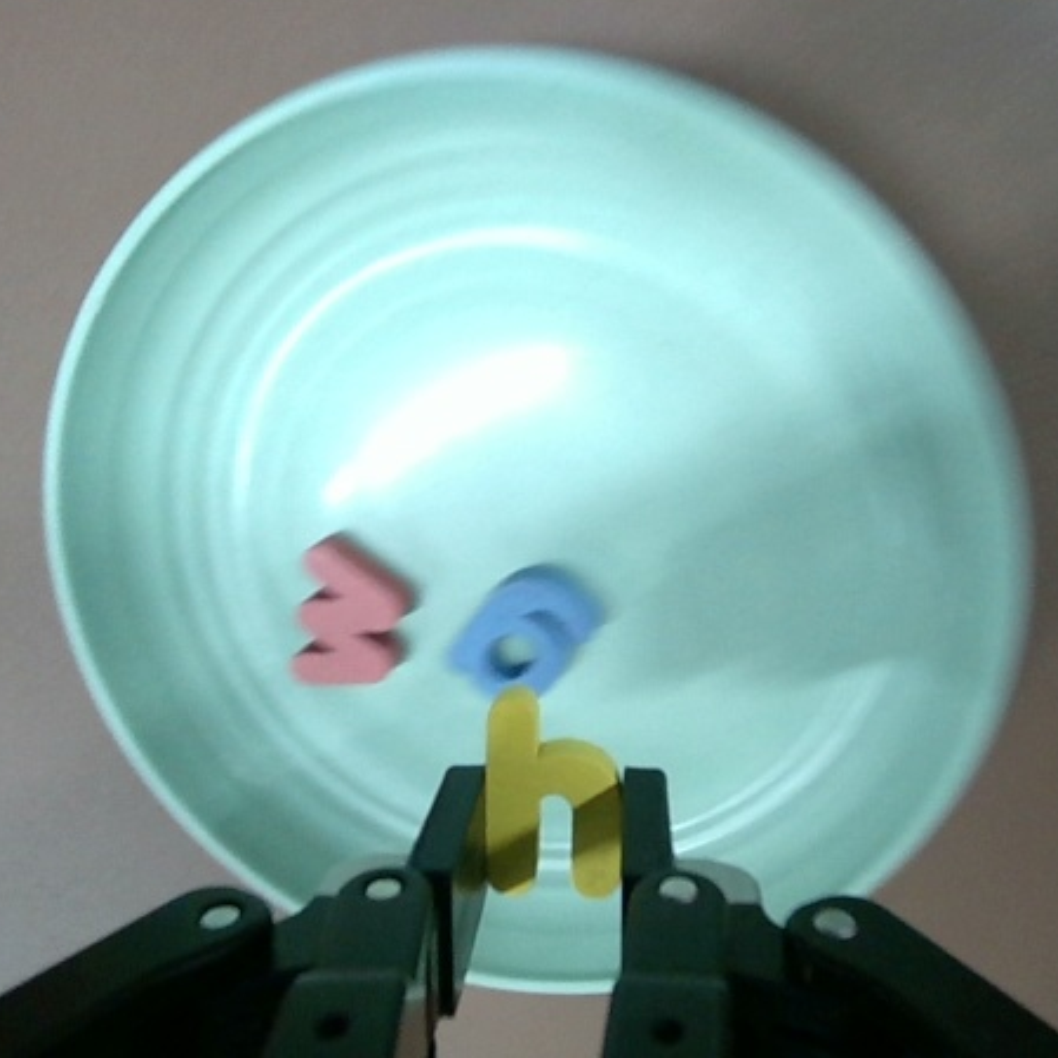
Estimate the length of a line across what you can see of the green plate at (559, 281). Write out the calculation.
Real span ≈ 19.4 cm
Edges: (46, 471), (1023, 490)
Span in pixels = √((1023 − 46)² + (490 − 471)²) = 977 px
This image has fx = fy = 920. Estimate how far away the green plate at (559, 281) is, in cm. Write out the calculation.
Depth = focal length × real span / span in pixels = 920 × 19.4 / 977 = 18.3 cm
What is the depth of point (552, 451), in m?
0.20
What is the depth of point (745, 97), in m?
0.18
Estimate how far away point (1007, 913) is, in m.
0.22
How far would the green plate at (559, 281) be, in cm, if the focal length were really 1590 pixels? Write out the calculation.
Depth = focal length × real span / span in pixels = 1590 × 19.4 / 977 = 31.6 cm
